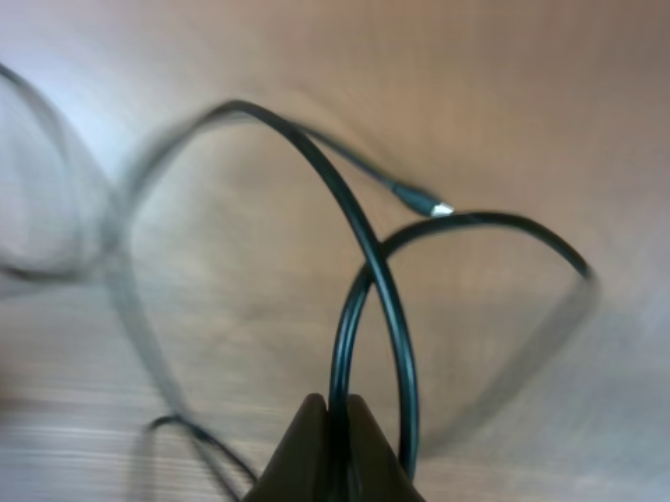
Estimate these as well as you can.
Prompt: Find the distance between pixel (84, 175) and the camera. (Unit: centimeters) Tell me briefly.
Response: The range from the camera to pixel (84, 175) is 21.5 cm.

Prompt: What's the depth to pixel (395, 133)? (Unit: centimeters) Tell me briefly.
Response: In camera coordinates, pixel (395, 133) has a depth of 20.3 cm.

Prompt: Work out how far pixel (129, 428) is from the camera's viewpoint. (Unit: centimeters) Tell me briefly.
Response: The estimated depth of pixel (129, 428) from the camera is 22.5 cm.

Prompt: Report the depth value at pixel (385, 32). (Unit: centimeters) Tell me briefly.
Response: From where the picture was taken, pixel (385, 32) is about 19.9 cm away.

Prompt: Say the depth of pixel (363, 328). (Unit: centimeters) Tell me briefly.
Response: The estimated depth of pixel (363, 328) from the camera is 21.2 cm.

Prompt: Given 34 cm, is pixel (330, 145) nearer the camera than that? True or false?
Response: true

Prompt: Give me the range from the camera to pixel (162, 69). (Unit: centimeters) Tell me briefly.
Response: The estimated depth of pixel (162, 69) from the camera is 20.8 cm.

